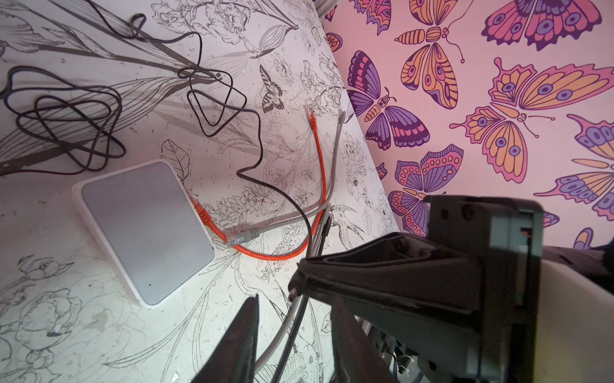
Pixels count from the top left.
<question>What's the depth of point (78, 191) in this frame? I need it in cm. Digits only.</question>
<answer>15.2</answer>
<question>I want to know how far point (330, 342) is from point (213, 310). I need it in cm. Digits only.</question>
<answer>20.0</answer>
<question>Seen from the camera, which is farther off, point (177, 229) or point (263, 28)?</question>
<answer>point (263, 28)</answer>
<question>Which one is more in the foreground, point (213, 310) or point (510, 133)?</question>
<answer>point (213, 310)</answer>
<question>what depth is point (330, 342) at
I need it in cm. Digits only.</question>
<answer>32.3</answer>
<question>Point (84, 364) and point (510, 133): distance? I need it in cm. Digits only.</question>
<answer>78.1</answer>
